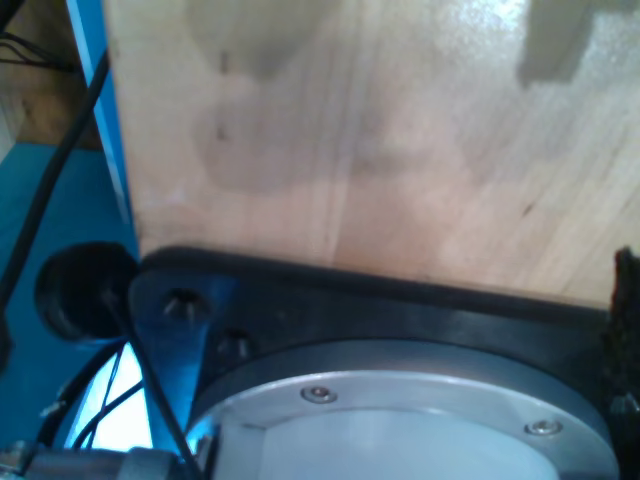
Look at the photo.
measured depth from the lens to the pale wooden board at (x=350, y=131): 10.9 centimetres.
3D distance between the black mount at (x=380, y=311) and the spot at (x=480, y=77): 5.7 centimetres.
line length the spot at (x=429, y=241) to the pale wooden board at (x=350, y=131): 3.2 centimetres.
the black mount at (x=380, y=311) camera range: 13.6 centimetres.
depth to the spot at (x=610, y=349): 13.3 centimetres.
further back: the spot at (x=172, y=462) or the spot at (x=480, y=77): The spot at (x=172, y=462).
